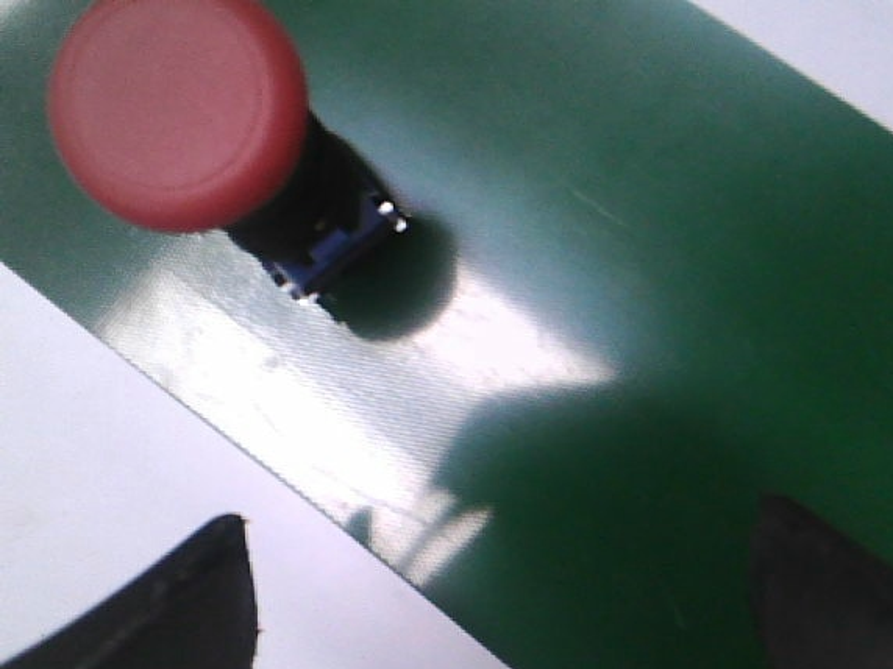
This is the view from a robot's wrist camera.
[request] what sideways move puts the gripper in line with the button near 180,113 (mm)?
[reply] Left 43 mm.
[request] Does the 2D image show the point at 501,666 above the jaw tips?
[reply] No.
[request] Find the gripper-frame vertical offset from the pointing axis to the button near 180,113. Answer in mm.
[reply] Up 65 mm.
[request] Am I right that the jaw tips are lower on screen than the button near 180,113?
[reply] Yes.
